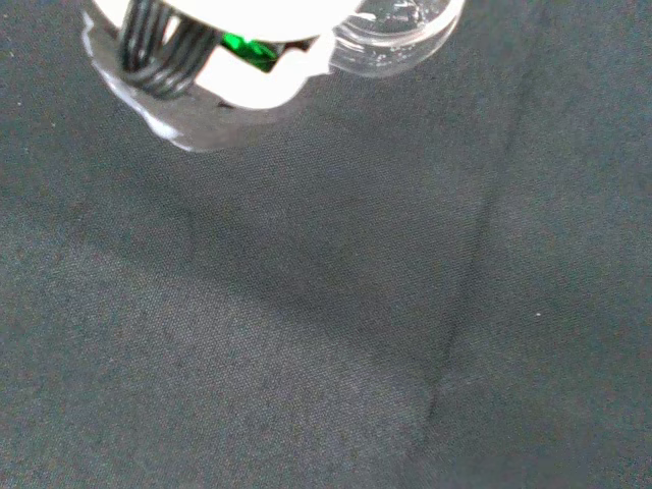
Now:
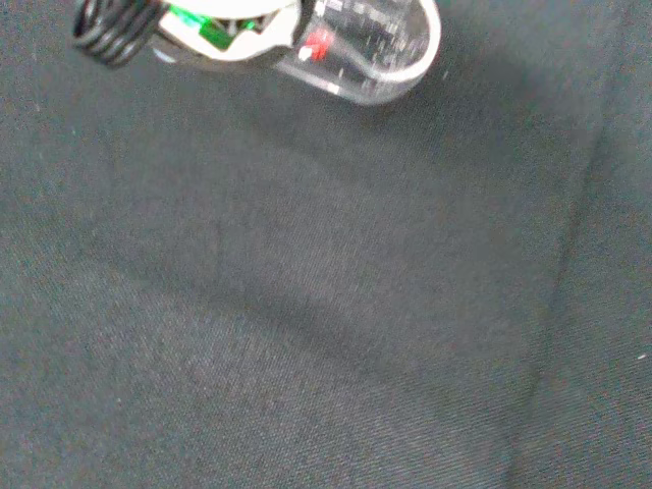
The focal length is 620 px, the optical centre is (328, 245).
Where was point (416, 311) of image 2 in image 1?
[358, 280]
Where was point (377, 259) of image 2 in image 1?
[326, 237]
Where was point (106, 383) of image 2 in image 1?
[100, 348]
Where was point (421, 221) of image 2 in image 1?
[364, 203]
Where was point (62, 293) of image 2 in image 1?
[56, 272]
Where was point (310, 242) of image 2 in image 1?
[269, 224]
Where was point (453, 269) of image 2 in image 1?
[390, 244]
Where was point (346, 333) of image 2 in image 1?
[301, 301]
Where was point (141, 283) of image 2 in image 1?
[124, 262]
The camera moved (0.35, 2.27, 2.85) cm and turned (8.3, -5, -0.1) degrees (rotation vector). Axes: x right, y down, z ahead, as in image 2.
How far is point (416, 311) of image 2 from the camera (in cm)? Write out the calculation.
Same point in image 1: (358, 280)
Lens distortion: small
Without the rotation = (358, 280) rotated by (-8.3, 5, 0.1) degrees = (414, 372)
Shift in y = 372 - 311 = 61 px
Pixels from centre = 372 - 245 = 127 px
Depth = (focal length × move down - pixels from centre × move ahead) / shift = (620 × 2.27 - 127 × 2.85) / 61 = (1407.4 - 361.95) / 61 = 1045.45 / 61 = 17.1 cm
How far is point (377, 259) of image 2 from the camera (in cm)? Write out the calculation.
Same point in image 1: (326, 237)
Lens distortion: small
Without the rotation = (326, 237) rotated by (-8.3, 5, 0.1) degrees = (380, 328)
Shift in y = 328 - 259 = 69 px
Pixels from centre = 328 - 245 = 83 px
Depth = (focal length × move down - pixels from centre × move ahead) / shift = (620 × 2.27 - 83 × 2.85) / 69 = (1407.4 - 236.55) / 69 = 1170.85 / 69 = 17.0 cm
